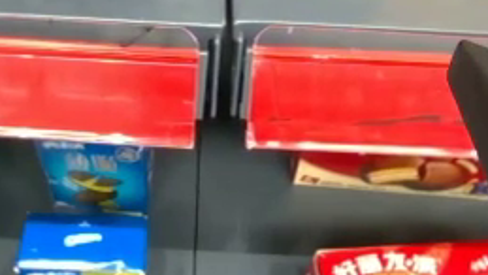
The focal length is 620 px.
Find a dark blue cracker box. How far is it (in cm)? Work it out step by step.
Pixel: (83, 253)
Edges: (16, 271), (146, 271)
Size in pixels = 146 - 16 = 130 px
Physical size ≈ 10.2 cm
Depth = focal length * physical size / size in pixels = 620 * 10.2 / 130 = 48.6 cm
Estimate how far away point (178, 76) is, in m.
0.234
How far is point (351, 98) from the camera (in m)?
0.227
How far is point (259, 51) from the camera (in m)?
0.227
